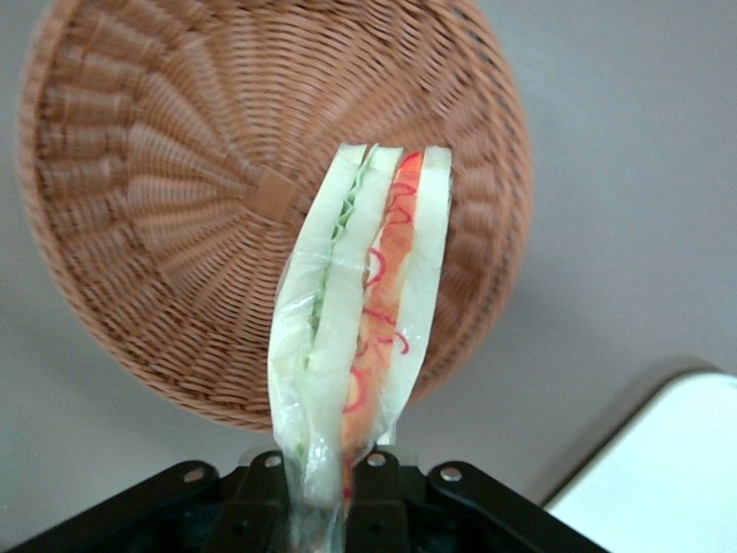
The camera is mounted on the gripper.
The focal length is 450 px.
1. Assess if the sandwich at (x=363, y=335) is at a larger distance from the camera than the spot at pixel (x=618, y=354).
no
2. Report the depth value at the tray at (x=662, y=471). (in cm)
31.4 centimetres
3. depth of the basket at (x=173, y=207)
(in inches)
11.9 inches
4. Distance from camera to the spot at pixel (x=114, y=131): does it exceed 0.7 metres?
no
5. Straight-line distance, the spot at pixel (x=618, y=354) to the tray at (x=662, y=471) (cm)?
9.7 centimetres
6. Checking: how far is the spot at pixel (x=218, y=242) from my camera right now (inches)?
11.9 inches
